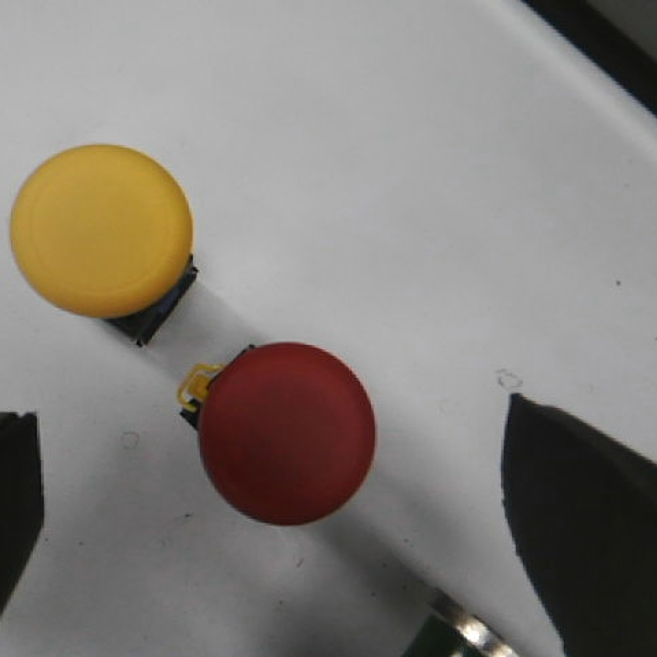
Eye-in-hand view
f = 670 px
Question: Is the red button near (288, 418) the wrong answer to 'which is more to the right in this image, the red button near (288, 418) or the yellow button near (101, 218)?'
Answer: no

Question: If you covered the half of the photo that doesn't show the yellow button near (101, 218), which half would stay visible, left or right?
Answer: left

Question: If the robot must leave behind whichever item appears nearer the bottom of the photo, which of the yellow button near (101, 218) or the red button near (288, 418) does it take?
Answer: the yellow button

